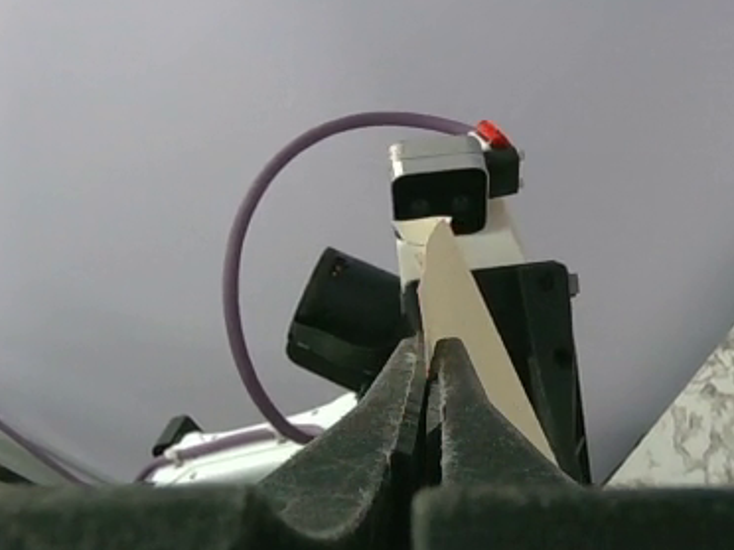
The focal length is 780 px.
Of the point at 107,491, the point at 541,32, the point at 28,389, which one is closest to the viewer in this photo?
the point at 107,491

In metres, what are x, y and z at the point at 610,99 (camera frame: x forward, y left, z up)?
(0.773, -0.252, 0.182)

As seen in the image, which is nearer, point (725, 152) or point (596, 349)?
point (725, 152)

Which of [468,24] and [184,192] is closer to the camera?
[468,24]

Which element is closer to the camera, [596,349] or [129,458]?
[596,349]

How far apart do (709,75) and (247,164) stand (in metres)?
0.486

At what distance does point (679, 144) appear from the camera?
78.1 cm

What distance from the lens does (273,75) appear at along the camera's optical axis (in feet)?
2.570

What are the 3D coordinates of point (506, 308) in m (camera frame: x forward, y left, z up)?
(0.323, -0.059, -0.014)

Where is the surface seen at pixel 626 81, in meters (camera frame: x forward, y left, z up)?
(0.767, -0.268, 0.200)

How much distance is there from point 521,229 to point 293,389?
307 millimetres

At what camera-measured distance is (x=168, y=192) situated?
2.702 feet

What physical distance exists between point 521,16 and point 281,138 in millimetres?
273

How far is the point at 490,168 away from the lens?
327mm

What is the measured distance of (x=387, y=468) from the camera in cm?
8.5

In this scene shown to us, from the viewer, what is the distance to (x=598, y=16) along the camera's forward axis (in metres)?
0.751

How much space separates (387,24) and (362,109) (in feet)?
0.287

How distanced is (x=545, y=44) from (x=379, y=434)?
0.735 metres

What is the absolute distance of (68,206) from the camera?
2.738 ft

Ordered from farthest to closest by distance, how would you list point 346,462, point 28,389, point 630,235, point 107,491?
point 28,389 > point 630,235 > point 346,462 > point 107,491

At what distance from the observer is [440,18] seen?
2.495 ft

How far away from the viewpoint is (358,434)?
0.316 feet
